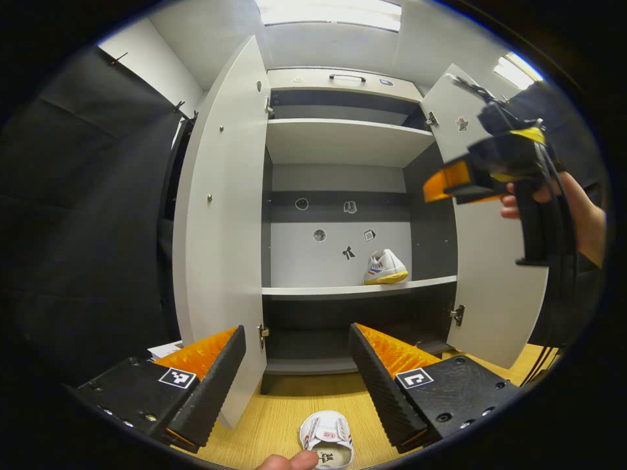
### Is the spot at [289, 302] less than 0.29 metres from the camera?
no

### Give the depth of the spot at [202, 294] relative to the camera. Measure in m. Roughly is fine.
0.16 metres

